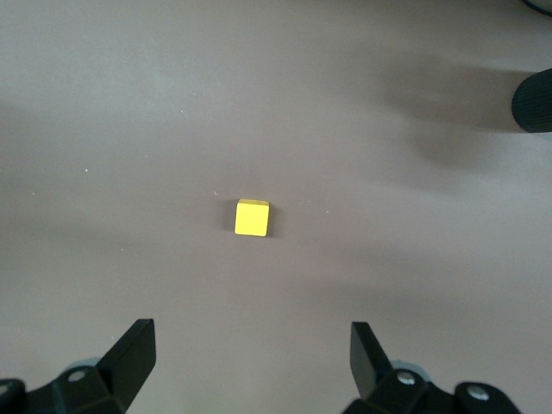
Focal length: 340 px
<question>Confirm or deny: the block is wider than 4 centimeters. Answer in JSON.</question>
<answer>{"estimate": true}</answer>
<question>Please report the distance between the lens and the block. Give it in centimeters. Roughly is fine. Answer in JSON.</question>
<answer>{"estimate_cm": 52}</answer>
